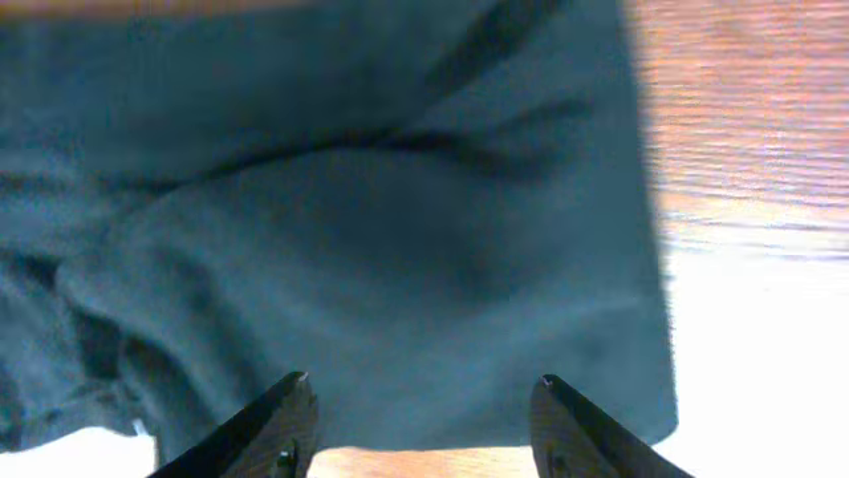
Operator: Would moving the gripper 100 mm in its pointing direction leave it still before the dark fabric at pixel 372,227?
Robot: no
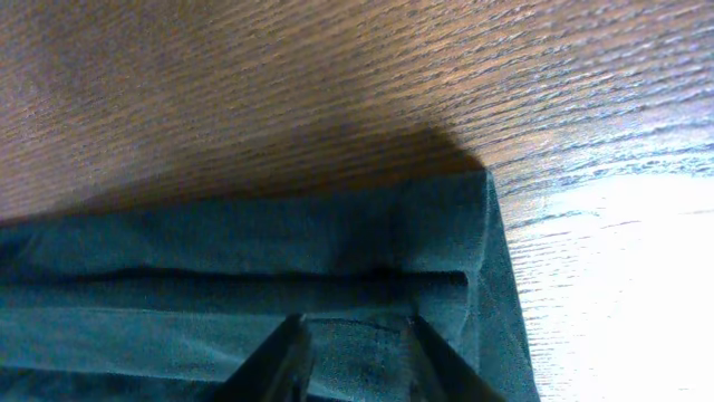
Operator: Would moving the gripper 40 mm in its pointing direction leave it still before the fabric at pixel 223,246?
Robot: no
